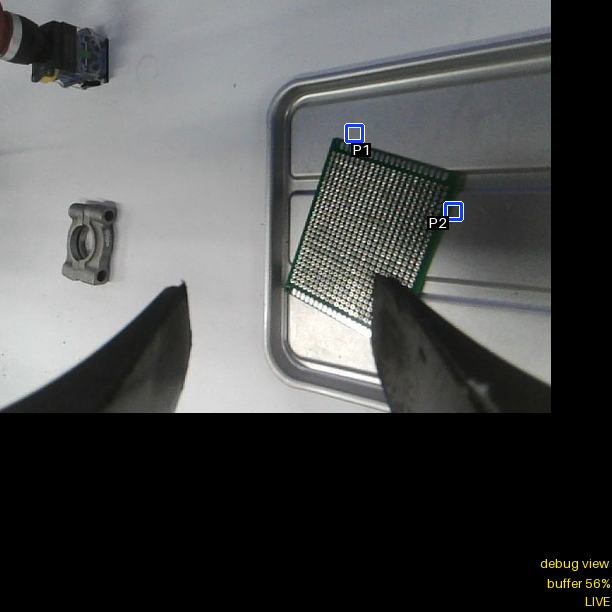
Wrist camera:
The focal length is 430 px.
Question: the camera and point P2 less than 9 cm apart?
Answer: Nope.

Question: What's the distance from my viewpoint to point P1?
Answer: 20.4 cm.

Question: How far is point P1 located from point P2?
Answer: 5.7 cm.

